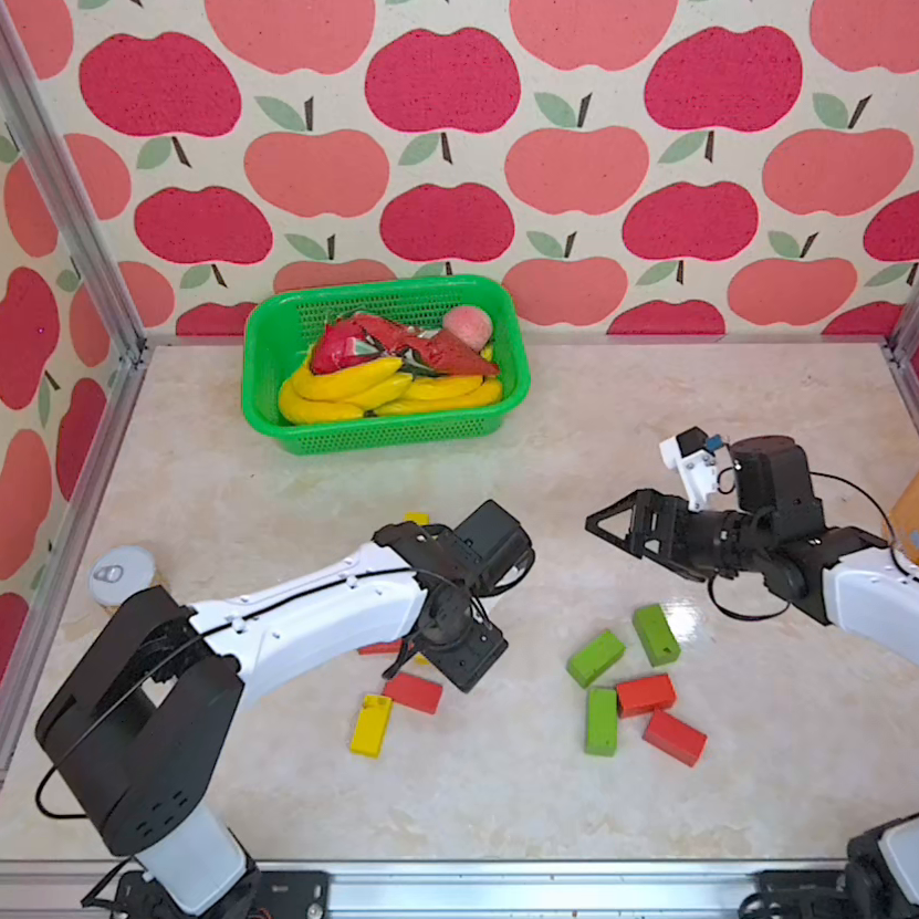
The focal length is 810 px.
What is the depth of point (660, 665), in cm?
91.3
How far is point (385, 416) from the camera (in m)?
1.055
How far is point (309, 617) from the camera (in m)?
0.532
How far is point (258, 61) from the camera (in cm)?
94.5
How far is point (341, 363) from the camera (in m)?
1.110
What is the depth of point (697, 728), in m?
0.859
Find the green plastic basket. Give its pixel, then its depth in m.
(280, 324), 1.152 m
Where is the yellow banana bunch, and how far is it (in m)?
(342, 394), 1.073 m
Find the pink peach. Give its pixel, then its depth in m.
(473, 324), 1.160 m
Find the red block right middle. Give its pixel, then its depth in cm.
(655, 691), 87.9 cm
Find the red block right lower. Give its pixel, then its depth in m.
(670, 737), 0.846 m
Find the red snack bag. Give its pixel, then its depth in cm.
(354, 340), 110.9 cm
